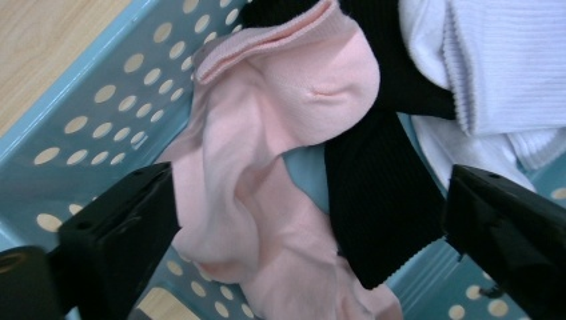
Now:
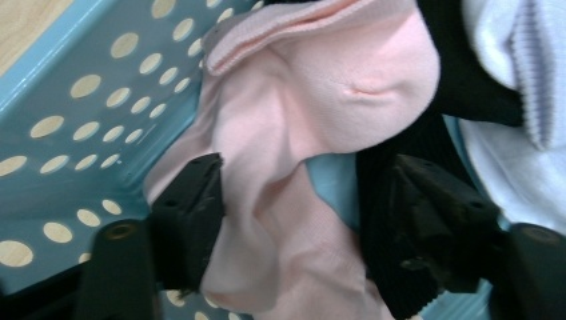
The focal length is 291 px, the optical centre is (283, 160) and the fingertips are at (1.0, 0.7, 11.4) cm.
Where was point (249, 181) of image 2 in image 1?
[232, 168]
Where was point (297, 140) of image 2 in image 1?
[273, 137]
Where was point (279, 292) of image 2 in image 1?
[262, 265]
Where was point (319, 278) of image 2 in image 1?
[296, 252]
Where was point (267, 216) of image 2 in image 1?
[250, 201]
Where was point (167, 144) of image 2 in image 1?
[165, 145]
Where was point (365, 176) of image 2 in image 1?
[330, 165]
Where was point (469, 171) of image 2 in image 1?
[422, 159]
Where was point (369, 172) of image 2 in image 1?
[332, 161]
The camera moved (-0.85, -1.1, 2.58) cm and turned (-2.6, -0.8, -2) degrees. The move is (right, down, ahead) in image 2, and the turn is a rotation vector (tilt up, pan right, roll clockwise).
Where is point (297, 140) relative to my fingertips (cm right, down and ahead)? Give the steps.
Same point in image 1: (273, 137)
Lens distortion: small
With the camera's turn undone = (273, 137) rotated by (2.6, 0.8, 2) degrees = (278, 123)
Parallax in x = 278 − 297 = -19 px
Pixels from centre = 278 − 283 = -5 px
Depth = (focal length × move right − pixels from centre × move ahead) / parallax = (291 × (-0.85) − (-5) × 2.58) / (-19) = (-247.35 − (-12.9)) / (-19) = -234.45 / (-19) = 12.3 cm
Right of the camera = (x − centre x) × depth / focal length = (297 − 283) × 12.3 / 291 = 0.6 cm
Down from the camera = (y − centre y) × depth / focal length = (140 − 160) × 12.3 / 291 = -0.8 cm
From the fingertips = (right, down, depth) − fingertips = (0.6, -0.8, 12.3) − (1.0, 0.7, 11.4) = (-0.4, -1.5, 0.9) cm
Between the fingers? maybe
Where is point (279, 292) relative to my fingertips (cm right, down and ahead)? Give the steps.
Same point in image 1: (262, 265)
Lens distortion: small
With the camera's turn undone = (262, 265) rotated by (2.6, 0.8, 2) degrees = (263, 250)
Parallax in y = 250 − 292 = -42 px
Pixels from centre = 250 − 160 = 90 px
Depth = (focal length × move down − pixels from centre × move ahead) / parallax = (291 × (-1.1) − 90 × 2.58) / (-42) = (-320.1 − 232.2) / (-42) = -552.3 / (-42) = 13.1 cm
Right of the camera = (x − centre x) × depth / focal length = (279 − 283) × 13.1 / 291 = -0.2 cm
Down from the camera = (y − centre y) × depth / focal length = (292 − 160) × 13.1 / 291 = 5.9 cm
From the fingertips = (right, down, depth) − fingertips = (-0.2, 5.9, 13.1) − (1.0, 0.7, 11.4) = (-1.2, 5.2, 1.7) cm
Between the fingers? no
